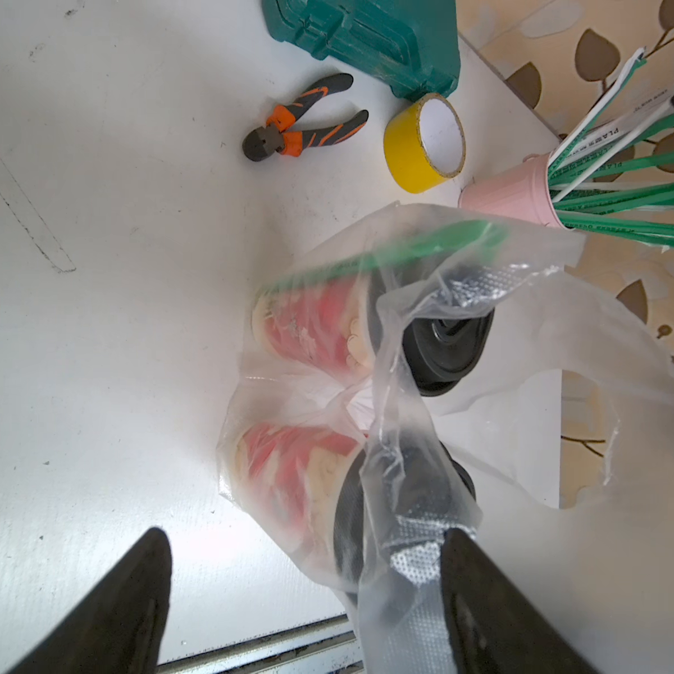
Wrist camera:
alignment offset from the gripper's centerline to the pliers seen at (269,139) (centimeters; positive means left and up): [3.3, 8.3]
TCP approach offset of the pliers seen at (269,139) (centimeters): 31.4
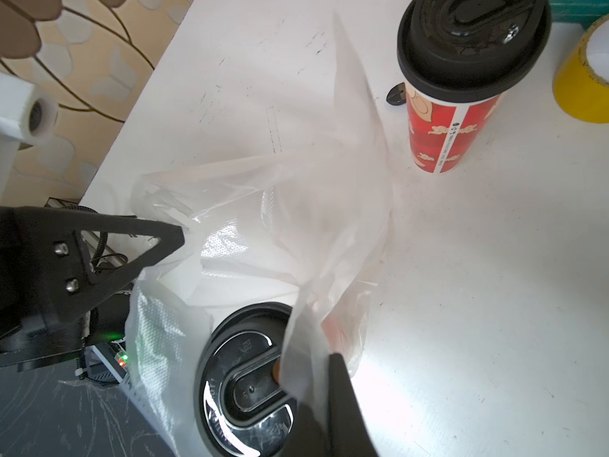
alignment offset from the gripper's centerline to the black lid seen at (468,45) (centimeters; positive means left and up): [-8.2, 10.9]
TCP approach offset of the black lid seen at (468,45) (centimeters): 11.6
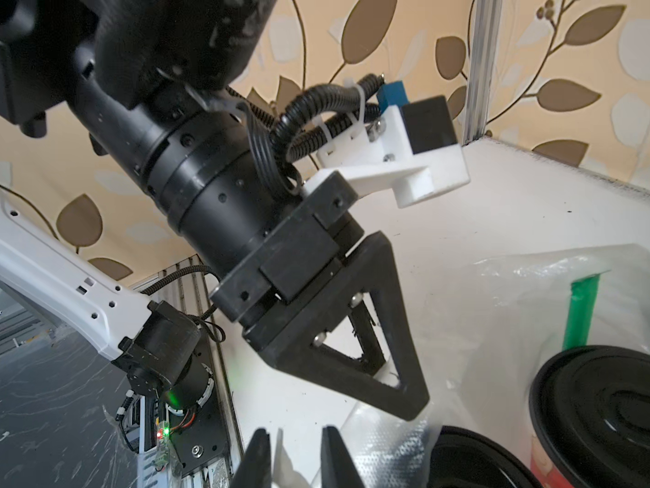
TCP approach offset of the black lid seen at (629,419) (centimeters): 4.2
